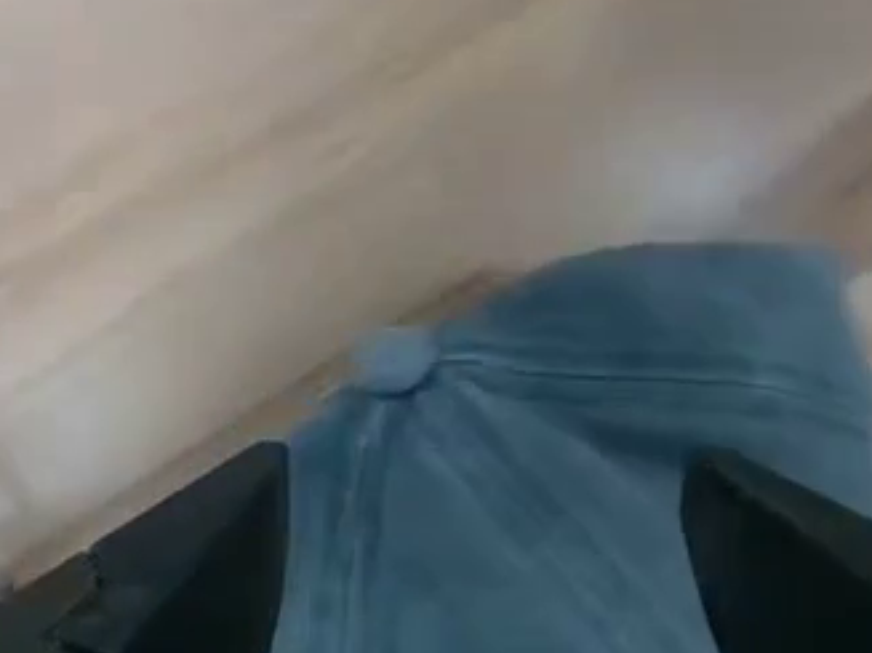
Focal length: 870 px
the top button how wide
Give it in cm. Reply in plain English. The top button: about 1.6 cm.
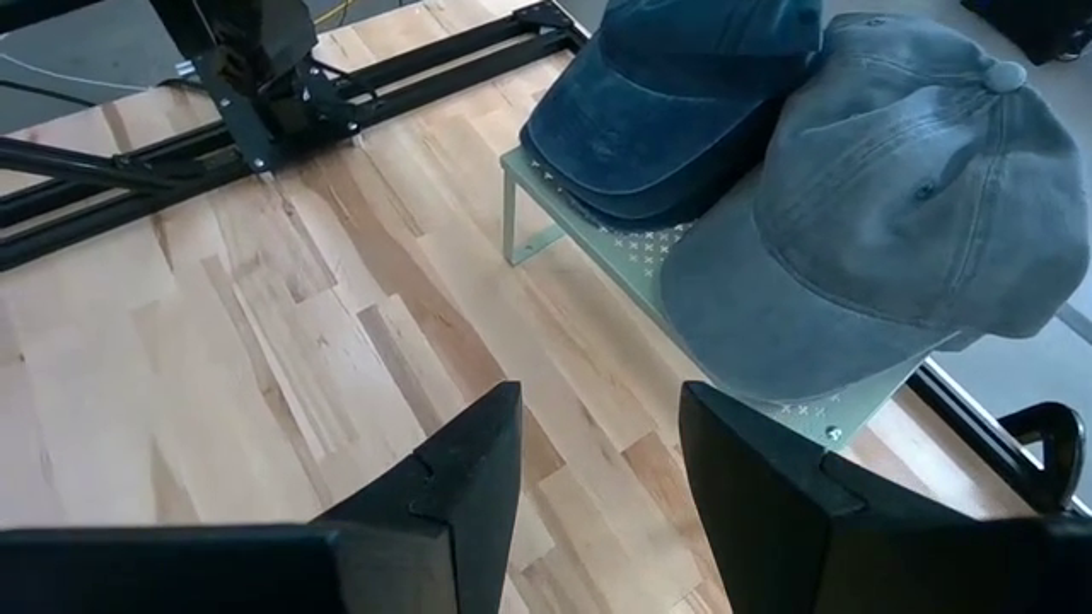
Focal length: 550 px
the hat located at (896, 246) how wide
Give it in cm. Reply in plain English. The hat located at (896, 246): about 16.1 cm.
